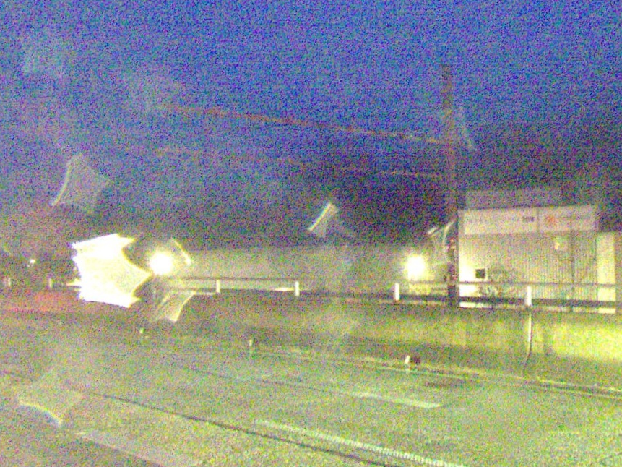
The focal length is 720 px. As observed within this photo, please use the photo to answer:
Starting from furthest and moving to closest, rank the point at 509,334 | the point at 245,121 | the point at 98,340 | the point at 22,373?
the point at 245,121
the point at 98,340
the point at 22,373
the point at 509,334

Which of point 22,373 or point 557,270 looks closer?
point 22,373

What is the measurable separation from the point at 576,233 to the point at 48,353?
4243 centimetres

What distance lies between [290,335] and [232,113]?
11285 millimetres

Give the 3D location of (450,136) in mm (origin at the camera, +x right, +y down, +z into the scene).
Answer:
(5914, -3959, 30054)

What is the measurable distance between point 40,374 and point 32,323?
907cm

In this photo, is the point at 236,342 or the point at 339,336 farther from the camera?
the point at 236,342

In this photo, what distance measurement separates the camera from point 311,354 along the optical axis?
37.3ft

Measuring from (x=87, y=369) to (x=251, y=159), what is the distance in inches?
495

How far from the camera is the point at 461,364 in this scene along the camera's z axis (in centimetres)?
921

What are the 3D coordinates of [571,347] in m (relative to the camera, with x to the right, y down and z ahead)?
(3.09, 1.31, 8.27)

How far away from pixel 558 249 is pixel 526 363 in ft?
151

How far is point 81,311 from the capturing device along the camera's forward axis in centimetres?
1714

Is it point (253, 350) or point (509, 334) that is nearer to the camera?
point (509, 334)

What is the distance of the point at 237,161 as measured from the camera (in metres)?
22.1

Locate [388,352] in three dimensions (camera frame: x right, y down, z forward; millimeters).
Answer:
(1123, 1659, 10252)

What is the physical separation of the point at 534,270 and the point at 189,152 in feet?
113

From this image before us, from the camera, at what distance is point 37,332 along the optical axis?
16.7 m

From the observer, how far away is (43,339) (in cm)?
1528

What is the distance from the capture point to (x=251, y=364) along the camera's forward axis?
1047cm

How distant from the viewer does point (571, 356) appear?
8.27 m

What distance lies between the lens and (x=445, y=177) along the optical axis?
98.3 ft

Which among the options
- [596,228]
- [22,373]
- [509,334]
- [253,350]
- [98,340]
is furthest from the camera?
[596,228]
